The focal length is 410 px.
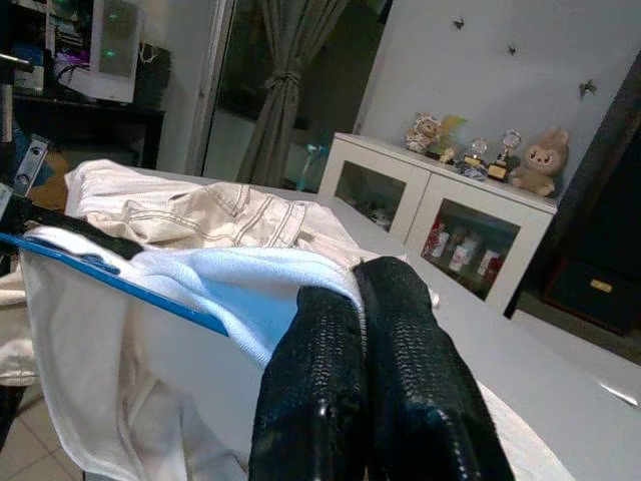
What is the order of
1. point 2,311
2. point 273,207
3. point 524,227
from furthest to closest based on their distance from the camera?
point 524,227 > point 273,207 > point 2,311

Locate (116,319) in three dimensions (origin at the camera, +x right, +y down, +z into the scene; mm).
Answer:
(-120, 49, 237)

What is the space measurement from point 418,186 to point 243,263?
1.299 metres

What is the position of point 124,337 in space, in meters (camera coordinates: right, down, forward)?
(-0.120, 0.062, 0.248)

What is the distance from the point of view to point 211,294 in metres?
0.121

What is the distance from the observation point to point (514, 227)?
4.074ft

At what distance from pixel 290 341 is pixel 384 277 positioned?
2.7cm

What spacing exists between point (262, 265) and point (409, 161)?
4.309 feet

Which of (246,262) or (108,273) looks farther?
(108,273)

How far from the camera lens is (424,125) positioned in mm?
1636

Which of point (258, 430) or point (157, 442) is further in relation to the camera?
point (157, 442)

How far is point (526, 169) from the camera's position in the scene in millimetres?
1470

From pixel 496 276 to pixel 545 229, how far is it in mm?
208

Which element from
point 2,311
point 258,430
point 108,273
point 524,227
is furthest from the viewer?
point 524,227

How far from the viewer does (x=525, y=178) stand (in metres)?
1.466

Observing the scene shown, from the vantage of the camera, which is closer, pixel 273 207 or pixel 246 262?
pixel 246 262

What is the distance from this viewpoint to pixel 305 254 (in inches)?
3.80

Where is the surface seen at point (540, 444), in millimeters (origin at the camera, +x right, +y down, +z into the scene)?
(264, 250, 481)

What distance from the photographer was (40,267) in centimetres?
22.7

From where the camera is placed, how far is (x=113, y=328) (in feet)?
0.795

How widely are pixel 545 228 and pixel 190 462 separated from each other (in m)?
1.188

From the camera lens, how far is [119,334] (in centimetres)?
24.5

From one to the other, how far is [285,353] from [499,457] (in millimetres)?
34
